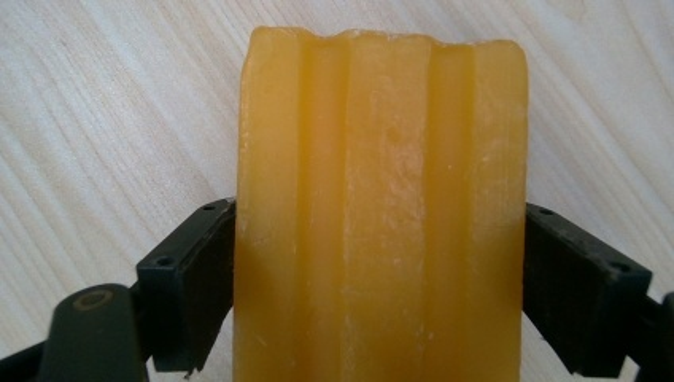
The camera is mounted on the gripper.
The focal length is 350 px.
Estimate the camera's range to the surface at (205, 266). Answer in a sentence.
It's roughly 2.8 inches from the lens.
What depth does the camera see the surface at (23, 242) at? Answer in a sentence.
It's 4.2 inches away.
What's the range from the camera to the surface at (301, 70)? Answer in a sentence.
It's about 2.9 inches away.
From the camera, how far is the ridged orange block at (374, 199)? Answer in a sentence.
That's 2.9 inches.
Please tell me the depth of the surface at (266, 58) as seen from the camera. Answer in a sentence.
It's 2.9 inches away.
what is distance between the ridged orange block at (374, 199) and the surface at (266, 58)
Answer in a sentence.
They're about 1.5 inches apart.
